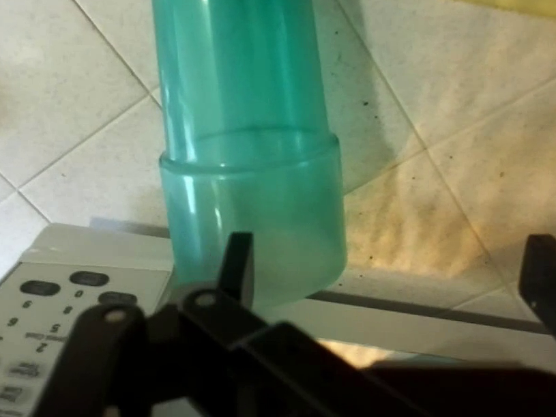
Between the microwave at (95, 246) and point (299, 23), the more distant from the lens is the microwave at (95, 246).
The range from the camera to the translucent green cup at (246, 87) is 8 in.
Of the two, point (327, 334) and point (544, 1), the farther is point (327, 334).
